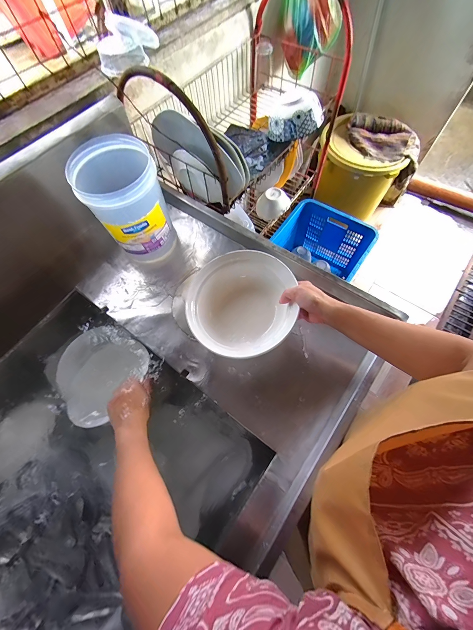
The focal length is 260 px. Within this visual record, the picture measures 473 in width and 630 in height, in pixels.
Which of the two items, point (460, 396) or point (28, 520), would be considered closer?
point (460, 396)

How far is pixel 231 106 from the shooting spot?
0.911 m

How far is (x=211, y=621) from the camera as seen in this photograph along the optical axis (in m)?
0.180

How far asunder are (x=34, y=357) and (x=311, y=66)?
118.5 cm

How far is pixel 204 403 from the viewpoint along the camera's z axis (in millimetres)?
529

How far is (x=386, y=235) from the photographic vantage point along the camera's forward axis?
1.730 meters

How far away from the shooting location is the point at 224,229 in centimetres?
68.5

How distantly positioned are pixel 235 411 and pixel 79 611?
399mm

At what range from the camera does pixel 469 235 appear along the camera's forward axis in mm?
1590

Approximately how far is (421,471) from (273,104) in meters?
1.189

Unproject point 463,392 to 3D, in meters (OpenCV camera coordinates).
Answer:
(0.206, 0.071, 0.239)

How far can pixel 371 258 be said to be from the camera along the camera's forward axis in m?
1.588

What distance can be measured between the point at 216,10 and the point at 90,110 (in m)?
0.522

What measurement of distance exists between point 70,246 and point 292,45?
953 millimetres

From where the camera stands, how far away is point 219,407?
523 millimetres

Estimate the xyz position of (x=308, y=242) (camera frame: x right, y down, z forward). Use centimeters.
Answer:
(35.9, -36.1, 131.0)

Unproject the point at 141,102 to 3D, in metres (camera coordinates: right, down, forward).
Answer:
(-0.252, -0.561, 0.694)

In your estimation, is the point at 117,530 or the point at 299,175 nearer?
the point at 117,530

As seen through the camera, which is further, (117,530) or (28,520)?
(28,520)

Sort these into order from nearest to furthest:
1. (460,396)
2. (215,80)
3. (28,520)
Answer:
(460,396)
(28,520)
(215,80)

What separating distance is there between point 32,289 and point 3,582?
60.5 cm

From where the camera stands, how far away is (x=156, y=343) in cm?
58.5

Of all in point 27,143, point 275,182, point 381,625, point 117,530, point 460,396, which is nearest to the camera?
point 381,625
